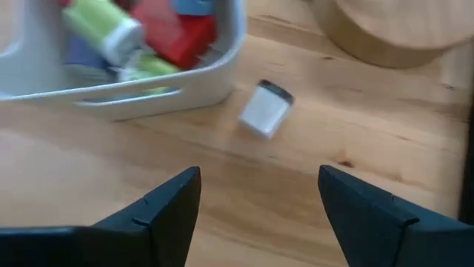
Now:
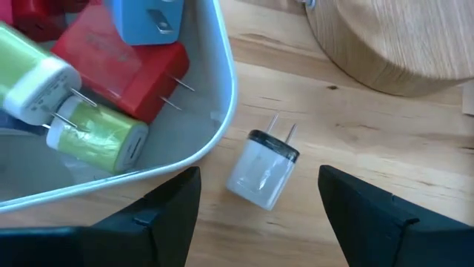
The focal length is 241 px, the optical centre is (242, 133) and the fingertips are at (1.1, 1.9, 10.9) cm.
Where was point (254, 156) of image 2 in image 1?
[259, 95]
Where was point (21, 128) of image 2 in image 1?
[106, 67]
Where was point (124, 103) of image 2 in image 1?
[171, 54]
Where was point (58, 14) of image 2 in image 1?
out of view
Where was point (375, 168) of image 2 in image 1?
[360, 123]
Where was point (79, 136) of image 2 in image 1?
[140, 74]
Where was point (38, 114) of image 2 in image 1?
[118, 55]
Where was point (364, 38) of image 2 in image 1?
[351, 15]
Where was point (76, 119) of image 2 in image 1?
[139, 62]
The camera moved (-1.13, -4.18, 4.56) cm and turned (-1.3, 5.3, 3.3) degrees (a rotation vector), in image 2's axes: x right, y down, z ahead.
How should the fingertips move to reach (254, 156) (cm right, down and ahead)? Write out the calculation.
Same point in image 1: (259, 95)
Lens distortion: small
Without the rotation = (259, 95) rotated by (1.3, -5.3, -3.3) degrees = (234, 89)
Disparity in y = 89 - 156 = -67 px
Pixels from centre = 89 - 133 = -44 px
Depth = (focal length * move down - pixels from centre * move ahead) / disparity = (241 * (-4.18) - (-44) * 4.56) / (-67) = (-1007.38 - (-200.64)) / (-67) = -806.74 / (-67) = 12.0 cm
Right of the camera = (x - centre x) * depth / focal length = (254 - 242) * 12.0 / 241 = 0.6 cm
Down from the camera = (y - centre y) * depth / focal length = (156 - 133) * 12.0 / 241 = 1.1 cm
From the fingertips = (right, down, depth) - fingertips = (0.6, 1.1, 12.0) - (1.1, 1.9, 10.9) = (-0.5, -0.8, 1.1) cm
Would closing now pinch that exact spot? maybe
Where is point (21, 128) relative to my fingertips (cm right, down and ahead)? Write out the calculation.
Same point in image 1: (106, 67)
Lens distortion: small
Without the rotation = (106, 67) rotated by (1.3, -5.3, -3.3) degrees = (70, 66)
Disparity in y = 66 - 128 = -62 px
Pixels from centre = 66 - 133 = -67 px
Depth = (focal length * move down - pixels from centre * move ahead) / disparity = (241 * (-4.18) - (-67) * 4.56) / (-62) = (-1007.38 - (-305.52)) / (-62) = -701.86 / (-62) = 11.3 cm
Right of the camera = (x - centre x) * depth / focal length = (21 - 242) * 11.3 / 241 = -10.4 cm
Down from the camera = (y - centre y) * depth / focal length = (128 - 133) * 11.3 / 241 = -0.2 cm
From the fingertips = (right, down, depth) - fingertips = (-10.4, -0.2, 11.3) - (1.1, 1.9, 10.9) = (-11.5, -2.1, 0.4) cm
Would closing now pinch that exact spot? no
